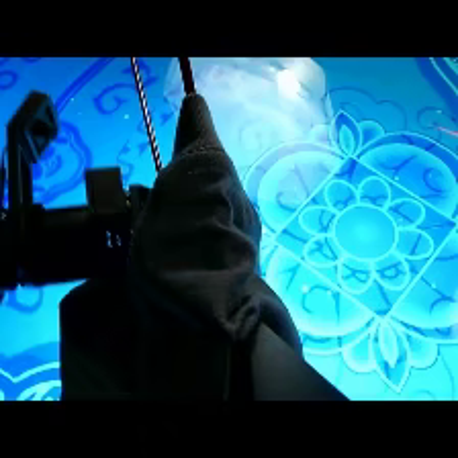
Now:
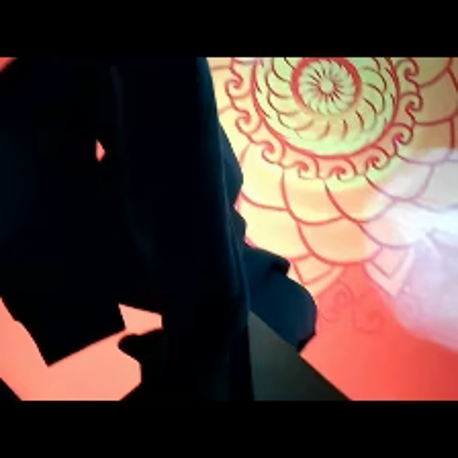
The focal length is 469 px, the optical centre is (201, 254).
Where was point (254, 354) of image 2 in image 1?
on the gripper
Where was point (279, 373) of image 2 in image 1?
on the gripper
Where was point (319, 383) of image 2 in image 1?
on the gripper
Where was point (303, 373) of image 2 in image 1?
on the gripper
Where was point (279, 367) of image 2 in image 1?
on the gripper
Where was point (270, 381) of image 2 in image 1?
on the gripper
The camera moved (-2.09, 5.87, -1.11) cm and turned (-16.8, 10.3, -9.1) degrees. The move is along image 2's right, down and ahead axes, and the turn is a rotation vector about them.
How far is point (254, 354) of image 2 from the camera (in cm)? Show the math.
Same point in image 1: it moves with the camera, so can't triangulate
Depth by eye ≈ 12.9 cm
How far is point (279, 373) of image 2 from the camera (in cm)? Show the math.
Same point in image 1: it moves with the camera, so can't triangulate
Depth by eye ≈ 11.6 cm
